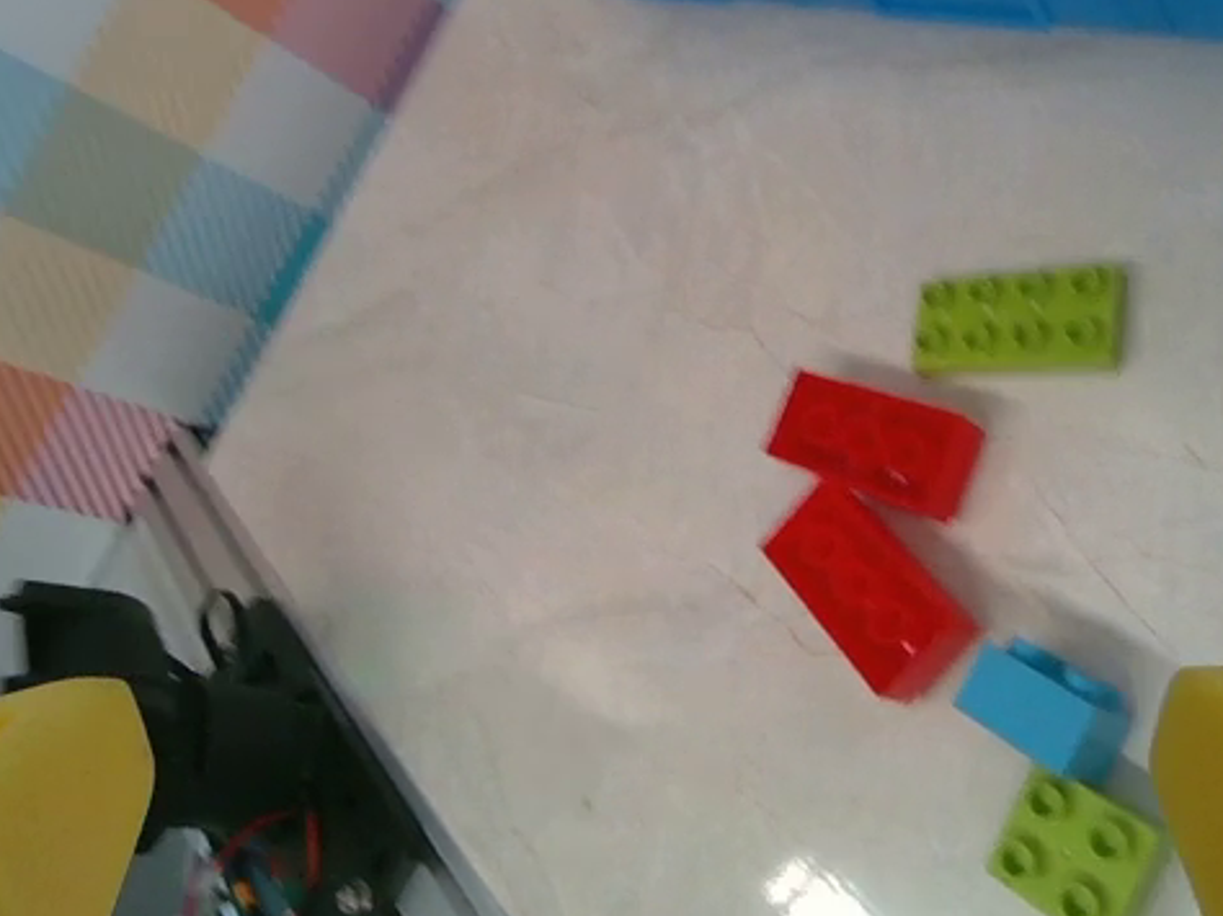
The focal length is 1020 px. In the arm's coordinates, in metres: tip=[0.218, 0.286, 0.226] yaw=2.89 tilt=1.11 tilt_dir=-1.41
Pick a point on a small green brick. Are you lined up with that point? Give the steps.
Small green brick: at (1079, 860)
Where the gripper would land if lowered vertically: (1211, 828)
Offset right in the image ≈ -0.027 m
Offset up in the image ≈ -0.007 m
Image right, in the arm's axes = (cos(yaw), sin(yaw)) = (cos(2.89), sin(2.89)) = (-0.969, 0.249)
Image up, in the arm's axes = (-sin(yaw), cos(yaw)) = (-0.249, -0.969)
Move = offset right × image right + offset up × image up = -0.027 × (-0.969, 0.249) + (-0.007) × (-0.249, -0.969) = (0.028, 0.000) m
Goal = tip + move = (0.218, 0.286) + (0.028, 0.000) = (0.246, 0.286) m
Distance to move = √(0.028² + 0.000²) = 0.028 m
Lined up (within 0.02 m)? 0.028 ≥ 0.02, so no
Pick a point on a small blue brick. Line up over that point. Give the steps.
Small blue brick: at (1038, 710)
Where the gripper would land if lowered vertically: (1211, 828)
Offset right in the image ≈ -0.026 m
Offset up in the image ≈ 0.026 m
Image right, in the arm's axes = (cos(yaw), sin(yaw)) = (cos(2.89), sin(2.89)) = (-0.969, 0.249)
Image up, in the arm's axes = (-sin(yaw), cos(yaw)) = (-0.249, -0.969)
Move = offset right × image right + offset up × image up = -0.026 × (-0.969, 0.249) + 0.026 × (-0.249, -0.969) = (0.019, -0.032) m
Goal = tip + move = (0.218, 0.286) + (0.019, -0.032) = (0.237, 0.254) m
Distance to move = √(0.019² + (-0.032)²) = 0.037 m
Lined up to begin with (within 0.02 m)? 0.037 ≥ 0.02, so no
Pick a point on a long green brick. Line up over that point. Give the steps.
Long green brick: at (1017, 321)
Where the gripper would land if lowered vertically: (1211, 828)
Offset right in the image ≈ -0.017 m
Offset up in the image ≈ 0.141 m
Image right, in the arm's axes = (cos(yaw), sin(yaw)) = (cos(2.89), sin(2.89)) = (-0.969, 0.249)
Image up, in the arm's axes = (-sin(yaw), cos(yaw)) = (-0.249, -0.969)
Move = offset right × image right + offset up × image up = -0.017 × (-0.969, 0.249) + 0.141 × (-0.249, -0.969) = (-0.019, -0.141) m
Goal = tip + move = (0.218, 0.286) + (-0.019, -0.141) = (0.199, 0.145) m
Distance to move = √((-0.019)² + (-0.141)²) = 0.142 m
Lined up to begin with (within 0.02 m)? 0.142 ≥ 0.02, so no
